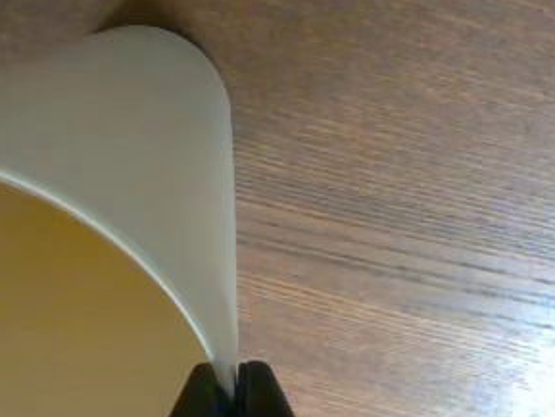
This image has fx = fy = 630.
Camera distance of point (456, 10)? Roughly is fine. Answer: 0.22 m
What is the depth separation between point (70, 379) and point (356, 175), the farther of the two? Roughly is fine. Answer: 0.10 m
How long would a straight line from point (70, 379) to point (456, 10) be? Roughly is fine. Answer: 0.17 m
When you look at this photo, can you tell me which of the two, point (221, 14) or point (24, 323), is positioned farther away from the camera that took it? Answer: Point (221, 14)
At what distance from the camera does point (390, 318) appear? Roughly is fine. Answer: 0.27 m
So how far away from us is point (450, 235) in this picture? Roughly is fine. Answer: 0.26 m
